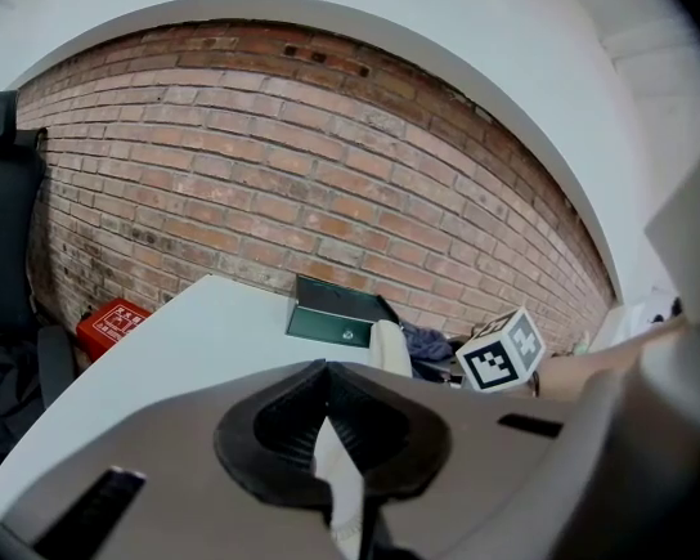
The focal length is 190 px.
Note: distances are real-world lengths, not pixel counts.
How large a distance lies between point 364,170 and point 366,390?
1.549ft

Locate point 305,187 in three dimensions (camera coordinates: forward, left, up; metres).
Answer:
(0.422, 0.103, 0.221)

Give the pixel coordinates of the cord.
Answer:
(344, 489)

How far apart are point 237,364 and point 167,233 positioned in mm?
436

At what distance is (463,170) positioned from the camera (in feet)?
1.539

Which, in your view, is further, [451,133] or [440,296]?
[440,296]

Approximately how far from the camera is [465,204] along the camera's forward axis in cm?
50.5

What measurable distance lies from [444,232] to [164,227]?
0.793 metres

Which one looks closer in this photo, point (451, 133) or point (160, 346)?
point (160, 346)

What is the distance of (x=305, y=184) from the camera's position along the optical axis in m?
0.420

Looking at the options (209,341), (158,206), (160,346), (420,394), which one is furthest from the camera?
(158,206)

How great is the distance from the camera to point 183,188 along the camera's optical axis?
0.360 meters

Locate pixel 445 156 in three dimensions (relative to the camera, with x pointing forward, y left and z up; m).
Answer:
(0.447, -0.268, 0.327)

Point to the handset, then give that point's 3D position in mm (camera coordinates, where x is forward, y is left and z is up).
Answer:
(391, 348), at (316, -70, -113)

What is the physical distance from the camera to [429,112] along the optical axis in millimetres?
397

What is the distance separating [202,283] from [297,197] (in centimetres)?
31.9

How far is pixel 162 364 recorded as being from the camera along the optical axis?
0.188 metres

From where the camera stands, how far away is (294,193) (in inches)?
16.65

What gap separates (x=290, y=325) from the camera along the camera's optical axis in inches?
14.26
